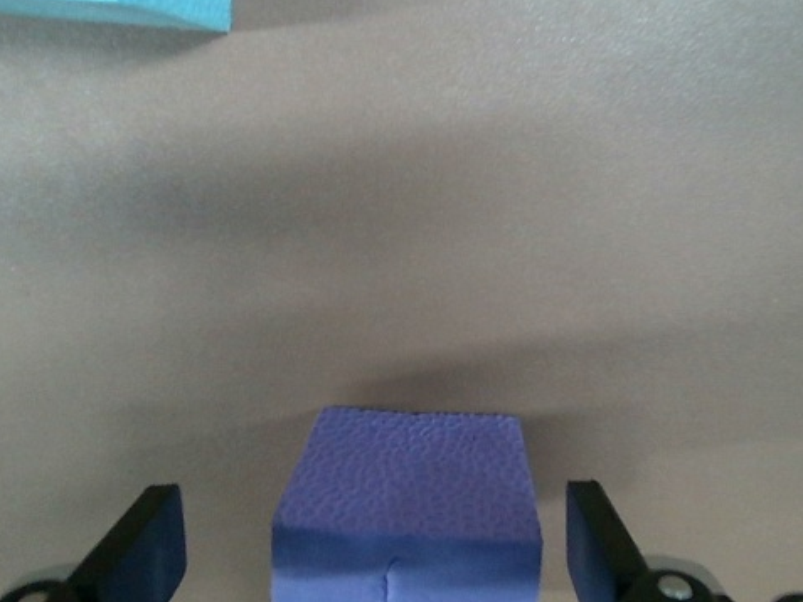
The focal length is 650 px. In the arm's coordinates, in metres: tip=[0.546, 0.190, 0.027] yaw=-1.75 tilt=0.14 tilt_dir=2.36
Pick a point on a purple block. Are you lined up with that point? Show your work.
Purple block: pixel (403, 530)
Going straight down, the gripper lands at: (376, 491)
Offset right in the image ≈ 0.010 m
Offset up in the image ≈ 0.012 m, after correcting for the viewing angle (in raw pixels, the point is below the landing spot)
Image right, in the arm's axes = (cos(yaw), sin(yaw)) = (cos(-1.75), sin(-1.75)) = (-0.178, -0.984)
Image up, in the arm's axes = (-sin(yaw), cos(yaw)) = (0.984, -0.178)
Move = offset right × image right + offset up × image up = 0.010 × (-0.178, -0.984) + 0.012 × (0.984, -0.178) = (0.010, -0.012) m
Goal = tip + move = (0.546, 0.190) + (0.010, -0.012) = (0.556, 0.178) m
Distance to move = √(0.010² + (-0.012)²) = 0.016 m
Lined up (within 0.02 m)? 0.016 < 0.02, so yes
